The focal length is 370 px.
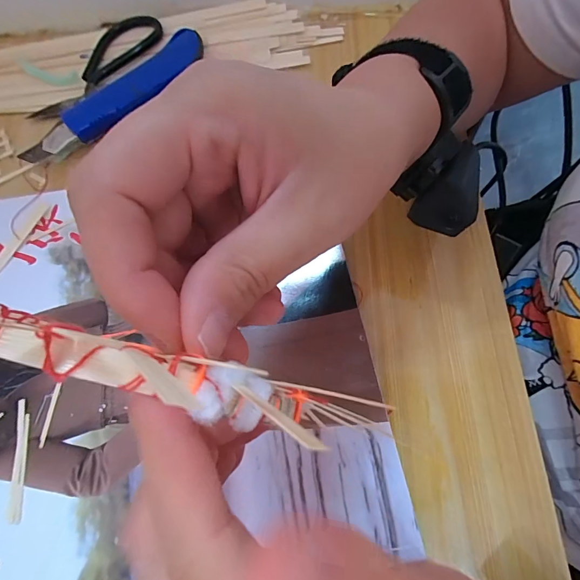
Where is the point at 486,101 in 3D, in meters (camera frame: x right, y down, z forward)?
(0.138, -0.132, 0.257)

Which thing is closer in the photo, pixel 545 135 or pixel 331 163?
pixel 331 163

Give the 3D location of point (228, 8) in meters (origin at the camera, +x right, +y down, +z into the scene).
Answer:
(-0.058, -0.268, 0.349)

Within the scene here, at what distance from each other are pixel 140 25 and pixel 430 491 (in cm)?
45.2

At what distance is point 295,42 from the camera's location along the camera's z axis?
0.350 m

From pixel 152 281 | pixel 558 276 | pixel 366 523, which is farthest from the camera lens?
pixel 558 276

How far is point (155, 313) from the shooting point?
0.291 ft

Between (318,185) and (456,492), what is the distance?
7.85 inches

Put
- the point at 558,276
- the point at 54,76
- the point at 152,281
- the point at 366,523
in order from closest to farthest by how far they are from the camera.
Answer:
the point at 152,281 → the point at 366,523 → the point at 558,276 → the point at 54,76

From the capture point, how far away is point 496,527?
7.96 inches

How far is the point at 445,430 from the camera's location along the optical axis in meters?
0.221

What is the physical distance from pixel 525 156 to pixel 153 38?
38.9 cm

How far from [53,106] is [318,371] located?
1.095 ft

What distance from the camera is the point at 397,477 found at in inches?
8.08

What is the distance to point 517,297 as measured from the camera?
291mm

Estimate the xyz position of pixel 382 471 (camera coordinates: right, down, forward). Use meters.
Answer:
(0.052, 0.103, 0.207)

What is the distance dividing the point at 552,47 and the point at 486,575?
0.304m

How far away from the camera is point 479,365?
233 mm

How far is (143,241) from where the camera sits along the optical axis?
0.291 feet

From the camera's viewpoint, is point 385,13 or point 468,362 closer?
point 468,362

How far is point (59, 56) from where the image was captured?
0.346m

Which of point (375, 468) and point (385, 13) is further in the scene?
point (385, 13)

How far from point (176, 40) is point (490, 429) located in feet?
1.279
